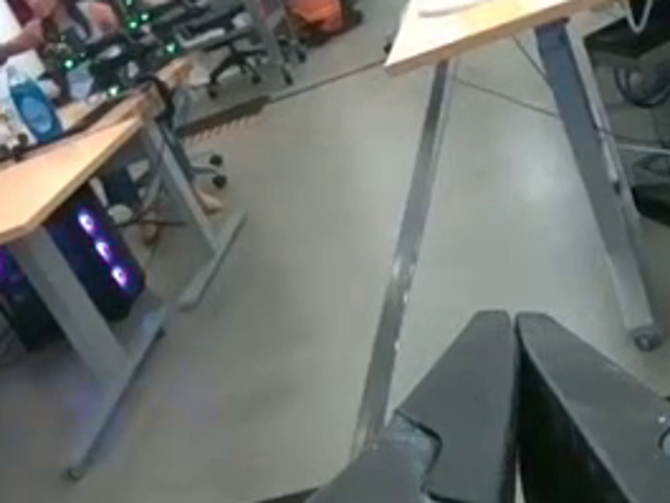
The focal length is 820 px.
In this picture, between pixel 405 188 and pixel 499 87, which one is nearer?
pixel 405 188

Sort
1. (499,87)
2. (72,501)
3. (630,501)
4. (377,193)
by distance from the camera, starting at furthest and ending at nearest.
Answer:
(499,87) → (377,193) → (72,501) → (630,501)

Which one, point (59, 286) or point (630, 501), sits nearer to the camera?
point (630, 501)

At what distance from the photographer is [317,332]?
2.416 meters

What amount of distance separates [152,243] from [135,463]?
1377 mm

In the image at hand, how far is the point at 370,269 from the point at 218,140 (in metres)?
2.378

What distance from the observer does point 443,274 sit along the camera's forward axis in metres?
2.384

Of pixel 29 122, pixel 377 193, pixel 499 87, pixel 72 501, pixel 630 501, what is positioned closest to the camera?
pixel 630 501

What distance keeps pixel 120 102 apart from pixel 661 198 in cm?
179.0

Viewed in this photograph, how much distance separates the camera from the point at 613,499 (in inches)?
2.51

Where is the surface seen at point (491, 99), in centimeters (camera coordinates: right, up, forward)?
(67.9, 65.4, 344.6)

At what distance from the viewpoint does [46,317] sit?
3.192 meters

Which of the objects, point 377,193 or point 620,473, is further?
point 377,193

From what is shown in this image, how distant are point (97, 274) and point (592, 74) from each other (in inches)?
72.20

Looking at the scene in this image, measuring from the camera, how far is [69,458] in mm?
2337

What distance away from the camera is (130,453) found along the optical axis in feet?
7.572

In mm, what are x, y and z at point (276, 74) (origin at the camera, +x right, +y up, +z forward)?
(-358, 1143, 5300)

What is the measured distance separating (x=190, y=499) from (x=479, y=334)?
6.639 ft

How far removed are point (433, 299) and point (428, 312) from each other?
69mm

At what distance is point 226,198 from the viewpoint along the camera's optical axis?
380.7 centimetres

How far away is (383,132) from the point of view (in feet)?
12.065

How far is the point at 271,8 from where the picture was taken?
5308 mm

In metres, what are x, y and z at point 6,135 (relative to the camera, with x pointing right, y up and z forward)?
(-1.102, 0.401, 2.917)
